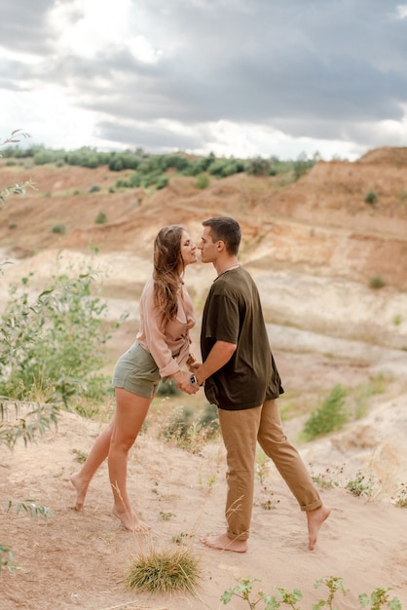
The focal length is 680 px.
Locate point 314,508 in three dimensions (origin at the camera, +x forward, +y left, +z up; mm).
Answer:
(4188, -681, -1251)

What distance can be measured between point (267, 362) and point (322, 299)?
2156 centimetres

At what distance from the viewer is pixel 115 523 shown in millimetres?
4191

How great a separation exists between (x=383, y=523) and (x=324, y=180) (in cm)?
2908

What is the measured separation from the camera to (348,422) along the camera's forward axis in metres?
16.2

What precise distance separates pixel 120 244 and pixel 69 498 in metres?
28.3

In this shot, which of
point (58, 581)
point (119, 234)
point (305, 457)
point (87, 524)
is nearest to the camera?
point (58, 581)

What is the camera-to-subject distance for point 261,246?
28766mm

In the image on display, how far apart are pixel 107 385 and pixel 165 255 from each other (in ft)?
19.3

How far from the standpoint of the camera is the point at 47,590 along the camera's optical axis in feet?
10.8

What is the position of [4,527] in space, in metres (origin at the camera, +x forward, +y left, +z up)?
(3.86, 1.13, -1.26)

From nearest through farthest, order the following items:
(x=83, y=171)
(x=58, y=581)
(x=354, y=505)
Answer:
(x=58, y=581) → (x=354, y=505) → (x=83, y=171)

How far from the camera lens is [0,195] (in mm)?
3240

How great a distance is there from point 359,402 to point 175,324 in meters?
14.9

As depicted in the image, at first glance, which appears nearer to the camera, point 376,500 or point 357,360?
point 376,500

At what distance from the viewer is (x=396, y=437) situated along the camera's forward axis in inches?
515

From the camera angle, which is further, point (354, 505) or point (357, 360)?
point (357, 360)

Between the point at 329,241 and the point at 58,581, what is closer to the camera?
the point at 58,581

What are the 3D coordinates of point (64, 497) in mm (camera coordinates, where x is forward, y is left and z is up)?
(4480, 915, -1268)

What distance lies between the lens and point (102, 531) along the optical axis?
4031 mm

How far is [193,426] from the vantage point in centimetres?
605

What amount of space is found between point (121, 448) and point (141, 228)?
29086 mm

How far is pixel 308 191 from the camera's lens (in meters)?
32.3
